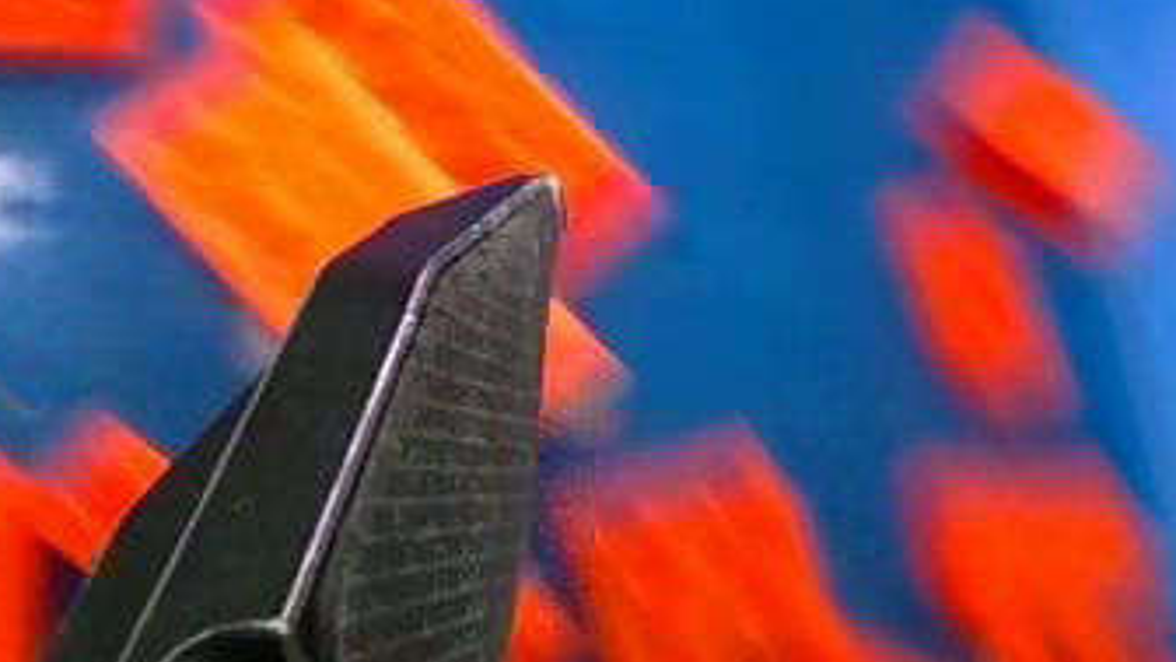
Let's figure out how wide the orange brick located at (1009, 120) is. I need it in cm. Number only.
2.2

wondering how long the orange brick located at (1009, 120) is
I need it in cm. Number only.
3.8

Let me know the depth of the orange brick located at (1009, 120). I need it in cm. Number only.
21.0

